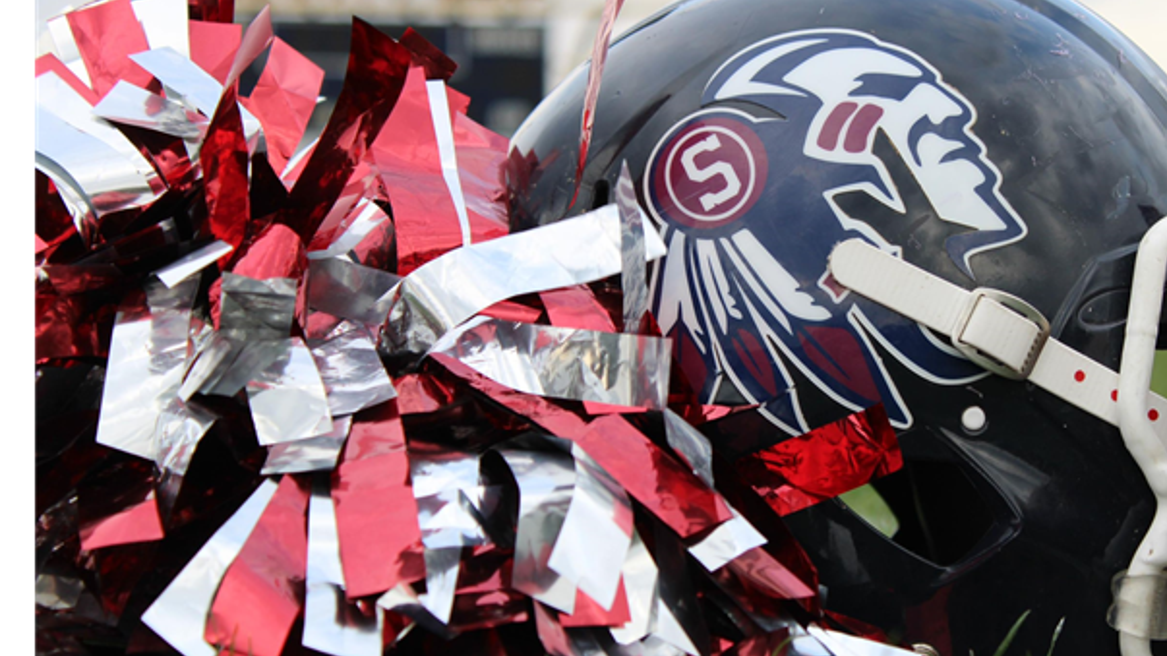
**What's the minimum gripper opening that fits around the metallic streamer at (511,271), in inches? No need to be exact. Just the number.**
1

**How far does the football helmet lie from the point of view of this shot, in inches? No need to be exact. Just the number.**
30

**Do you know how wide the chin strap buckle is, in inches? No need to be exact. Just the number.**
1

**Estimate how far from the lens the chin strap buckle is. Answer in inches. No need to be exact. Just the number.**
30

